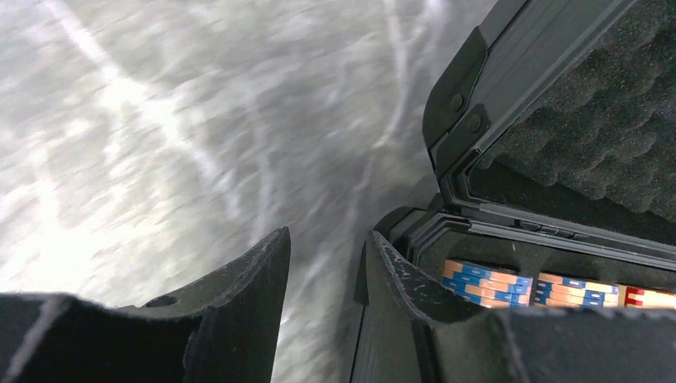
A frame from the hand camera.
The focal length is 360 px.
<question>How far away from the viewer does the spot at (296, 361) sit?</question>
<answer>17.8 centimetres.</answer>
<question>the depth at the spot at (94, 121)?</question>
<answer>14.1 centimetres.</answer>
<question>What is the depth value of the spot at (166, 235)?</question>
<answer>15.3 centimetres.</answer>
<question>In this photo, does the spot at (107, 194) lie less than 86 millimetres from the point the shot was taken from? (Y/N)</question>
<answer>N.</answer>
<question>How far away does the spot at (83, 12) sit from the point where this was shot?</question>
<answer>13.7 centimetres.</answer>
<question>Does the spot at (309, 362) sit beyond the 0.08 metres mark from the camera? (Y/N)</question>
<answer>Y.</answer>
